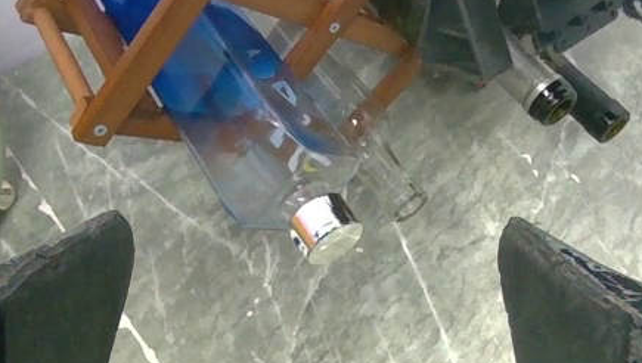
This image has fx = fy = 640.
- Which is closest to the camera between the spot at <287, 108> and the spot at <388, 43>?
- The spot at <287, 108>.
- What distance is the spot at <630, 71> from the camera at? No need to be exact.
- 57 centimeters.
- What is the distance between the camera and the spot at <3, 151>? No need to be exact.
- 47 centimeters.
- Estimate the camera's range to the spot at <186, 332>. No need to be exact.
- 45 centimeters.
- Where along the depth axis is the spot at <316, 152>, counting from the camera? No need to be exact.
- 33 centimeters.
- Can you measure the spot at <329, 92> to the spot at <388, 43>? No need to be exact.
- 6 centimeters.
